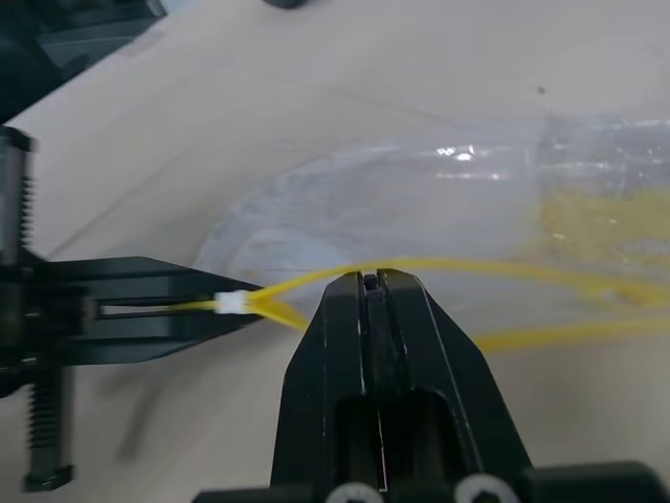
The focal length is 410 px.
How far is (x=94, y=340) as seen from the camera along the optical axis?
0.474 ft

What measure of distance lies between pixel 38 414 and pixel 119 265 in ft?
0.200

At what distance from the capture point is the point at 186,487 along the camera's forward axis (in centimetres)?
16.2

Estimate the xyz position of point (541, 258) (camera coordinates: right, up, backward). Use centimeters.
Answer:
(9.3, -0.3, -18.0)

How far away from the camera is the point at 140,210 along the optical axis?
0.961ft

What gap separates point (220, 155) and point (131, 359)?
7.70 inches

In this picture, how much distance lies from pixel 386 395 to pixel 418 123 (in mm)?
226

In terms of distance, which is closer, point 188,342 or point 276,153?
point 188,342

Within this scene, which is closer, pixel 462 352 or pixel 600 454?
pixel 462 352

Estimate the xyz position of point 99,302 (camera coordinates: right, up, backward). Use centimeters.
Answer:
(-8.3, -1.9, -14.7)

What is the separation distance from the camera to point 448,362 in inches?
2.51

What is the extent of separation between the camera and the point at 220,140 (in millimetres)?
319

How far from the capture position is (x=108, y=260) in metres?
0.147

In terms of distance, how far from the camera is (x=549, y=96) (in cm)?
23.9

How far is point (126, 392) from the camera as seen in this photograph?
19.7cm

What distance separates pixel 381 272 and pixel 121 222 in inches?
10.09

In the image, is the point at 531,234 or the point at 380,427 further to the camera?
the point at 531,234
